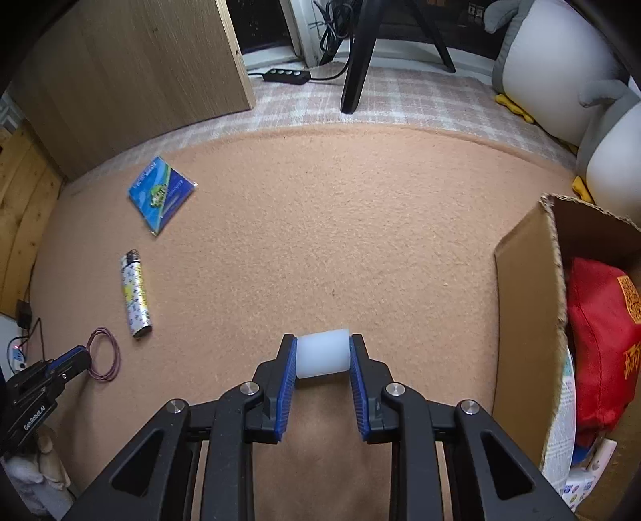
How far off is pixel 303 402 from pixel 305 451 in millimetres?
32

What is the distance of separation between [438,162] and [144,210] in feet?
0.908

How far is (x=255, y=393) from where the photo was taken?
75 millimetres

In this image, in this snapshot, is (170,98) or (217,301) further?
(170,98)

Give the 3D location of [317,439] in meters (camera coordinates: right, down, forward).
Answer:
(-0.002, 0.094, 0.123)

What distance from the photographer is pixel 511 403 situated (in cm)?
8.7

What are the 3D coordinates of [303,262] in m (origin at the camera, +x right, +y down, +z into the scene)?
(-0.012, -0.010, 0.156)

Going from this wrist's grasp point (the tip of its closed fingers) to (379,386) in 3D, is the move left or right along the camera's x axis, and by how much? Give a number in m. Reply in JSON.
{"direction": "right", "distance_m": 0.019}

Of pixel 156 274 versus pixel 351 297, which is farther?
pixel 156 274

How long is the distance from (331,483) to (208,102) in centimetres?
37.4

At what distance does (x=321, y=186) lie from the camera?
172mm

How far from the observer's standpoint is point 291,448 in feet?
0.404

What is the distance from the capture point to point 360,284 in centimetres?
14.6

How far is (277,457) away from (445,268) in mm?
158

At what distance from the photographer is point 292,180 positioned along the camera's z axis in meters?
0.178

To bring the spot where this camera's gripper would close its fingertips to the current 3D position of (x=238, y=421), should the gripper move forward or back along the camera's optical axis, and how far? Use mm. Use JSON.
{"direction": "back", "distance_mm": 67}

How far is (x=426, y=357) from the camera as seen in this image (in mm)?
127

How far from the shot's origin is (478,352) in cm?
12.2

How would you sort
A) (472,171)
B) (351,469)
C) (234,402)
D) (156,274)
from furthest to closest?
1. (156,274)
2. (472,171)
3. (351,469)
4. (234,402)

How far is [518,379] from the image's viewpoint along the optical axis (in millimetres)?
87

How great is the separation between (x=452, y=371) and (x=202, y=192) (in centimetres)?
23.4

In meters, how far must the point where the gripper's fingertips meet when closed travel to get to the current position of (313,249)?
0.062

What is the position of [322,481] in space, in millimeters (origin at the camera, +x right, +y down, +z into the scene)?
(0, 125, 114)

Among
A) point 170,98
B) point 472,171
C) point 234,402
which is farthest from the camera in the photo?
point 170,98

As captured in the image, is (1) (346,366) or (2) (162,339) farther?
(2) (162,339)

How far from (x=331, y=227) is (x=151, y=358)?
6.79 inches

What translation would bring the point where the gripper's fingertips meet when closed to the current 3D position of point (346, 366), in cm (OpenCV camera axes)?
(1.1, 0.7, -1.2)
